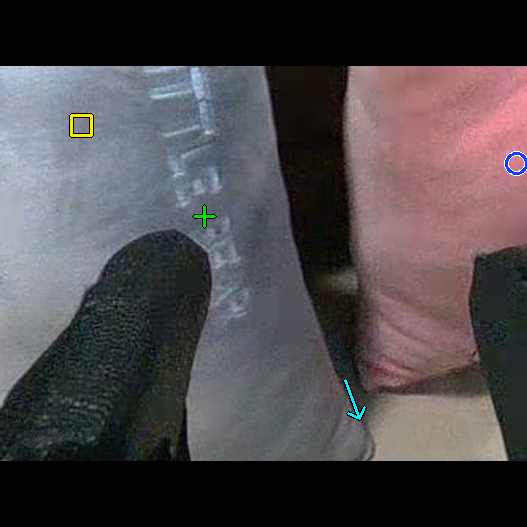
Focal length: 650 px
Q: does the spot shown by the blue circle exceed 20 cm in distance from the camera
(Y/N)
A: Y
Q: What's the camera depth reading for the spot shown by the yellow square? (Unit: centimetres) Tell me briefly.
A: The depth is 25.8 cm.
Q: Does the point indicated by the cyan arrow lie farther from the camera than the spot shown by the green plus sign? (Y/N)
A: Y
